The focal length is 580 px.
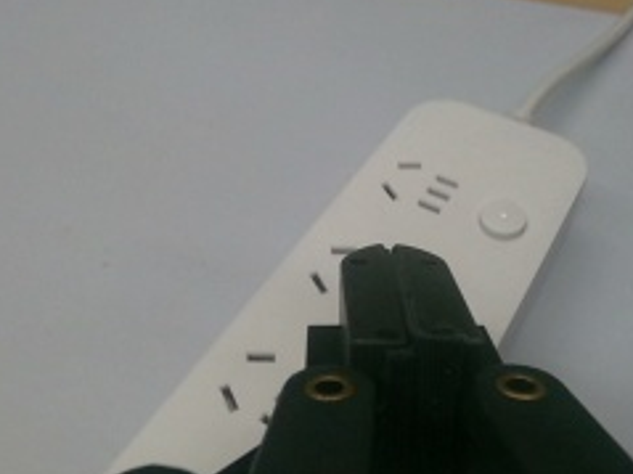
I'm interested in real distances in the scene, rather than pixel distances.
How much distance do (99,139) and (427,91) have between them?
0.15 metres

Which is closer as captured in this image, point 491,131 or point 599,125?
point 491,131

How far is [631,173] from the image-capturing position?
0.758 ft

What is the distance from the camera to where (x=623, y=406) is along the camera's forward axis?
0.17 meters

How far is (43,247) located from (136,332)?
5.9 cm

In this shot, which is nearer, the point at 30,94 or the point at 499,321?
the point at 499,321

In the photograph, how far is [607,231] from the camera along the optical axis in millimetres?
213

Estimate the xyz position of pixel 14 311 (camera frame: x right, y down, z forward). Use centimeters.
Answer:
(-10.9, 2.7, 20.7)

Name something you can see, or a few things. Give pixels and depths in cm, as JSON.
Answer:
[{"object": "round button", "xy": [501, 221], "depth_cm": 17.8}, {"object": "power strip", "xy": [464, 260], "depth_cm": 17.2}]

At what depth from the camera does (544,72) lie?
27.6cm

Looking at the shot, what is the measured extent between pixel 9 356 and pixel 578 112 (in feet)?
0.81

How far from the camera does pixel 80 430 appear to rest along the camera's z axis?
0.18 meters

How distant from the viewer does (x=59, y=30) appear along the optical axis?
0.33m

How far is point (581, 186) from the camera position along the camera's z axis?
0.19 m

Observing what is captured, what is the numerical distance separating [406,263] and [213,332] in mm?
115

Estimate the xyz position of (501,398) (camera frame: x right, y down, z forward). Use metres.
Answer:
(0.022, 0.019, 0.067)

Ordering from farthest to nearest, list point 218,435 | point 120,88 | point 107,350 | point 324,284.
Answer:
1. point 120,88
2. point 107,350
3. point 324,284
4. point 218,435

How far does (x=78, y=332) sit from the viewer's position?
0.20m
